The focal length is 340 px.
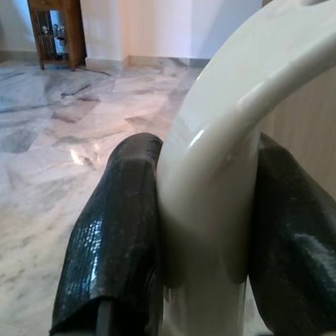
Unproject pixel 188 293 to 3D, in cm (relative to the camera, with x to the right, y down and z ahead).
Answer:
(0.4, 2.8, 7.6)

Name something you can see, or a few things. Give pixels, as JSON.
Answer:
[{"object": "dustpan handle", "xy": [258, 99]}]

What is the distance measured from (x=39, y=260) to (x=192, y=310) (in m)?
1.091

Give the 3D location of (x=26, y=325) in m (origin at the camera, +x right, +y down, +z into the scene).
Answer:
(-0.366, 0.406, 0.874)

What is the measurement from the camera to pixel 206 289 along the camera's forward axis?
0.247ft

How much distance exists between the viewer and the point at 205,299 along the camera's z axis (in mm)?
77

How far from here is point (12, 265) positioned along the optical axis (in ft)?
3.402

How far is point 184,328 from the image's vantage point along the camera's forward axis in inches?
3.14

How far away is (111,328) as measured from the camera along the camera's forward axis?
87mm

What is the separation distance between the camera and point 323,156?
785 mm

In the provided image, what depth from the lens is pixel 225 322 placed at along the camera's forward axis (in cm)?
8.2

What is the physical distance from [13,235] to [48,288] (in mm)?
282

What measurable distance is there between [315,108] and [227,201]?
2.439 feet

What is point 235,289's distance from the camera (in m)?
0.078
